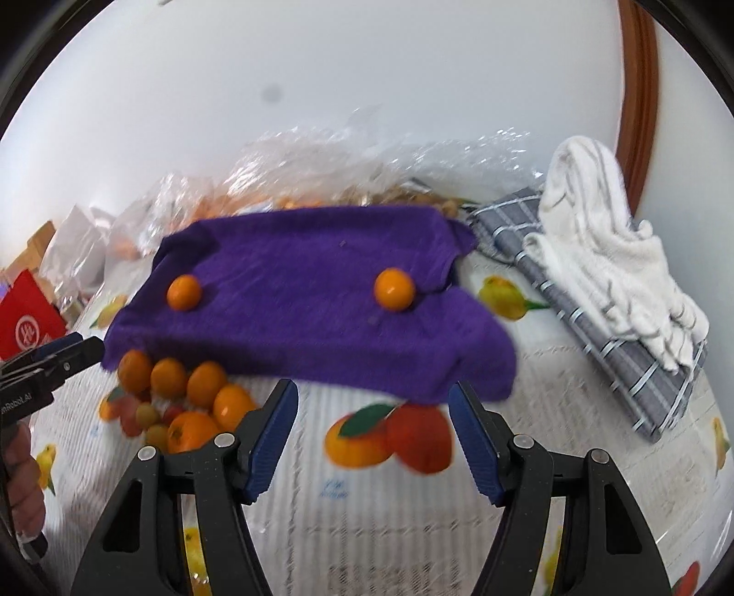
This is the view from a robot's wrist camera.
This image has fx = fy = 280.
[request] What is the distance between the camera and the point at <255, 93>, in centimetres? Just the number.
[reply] 31.0
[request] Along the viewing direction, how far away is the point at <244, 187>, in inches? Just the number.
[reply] 13.6
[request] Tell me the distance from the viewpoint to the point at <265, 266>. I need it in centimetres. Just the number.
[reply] 29.8
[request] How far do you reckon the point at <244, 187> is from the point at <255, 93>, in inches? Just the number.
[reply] 6.4
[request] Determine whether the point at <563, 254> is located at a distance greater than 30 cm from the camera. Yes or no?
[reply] no
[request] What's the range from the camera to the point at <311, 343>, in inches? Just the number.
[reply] 7.1
